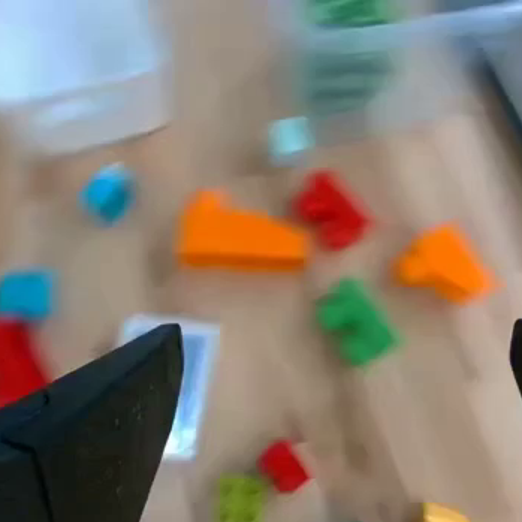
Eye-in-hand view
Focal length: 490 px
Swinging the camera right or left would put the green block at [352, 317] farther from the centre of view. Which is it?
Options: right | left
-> left
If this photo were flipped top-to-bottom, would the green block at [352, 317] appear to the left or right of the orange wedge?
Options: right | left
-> right
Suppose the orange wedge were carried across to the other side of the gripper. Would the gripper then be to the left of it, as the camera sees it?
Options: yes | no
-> yes
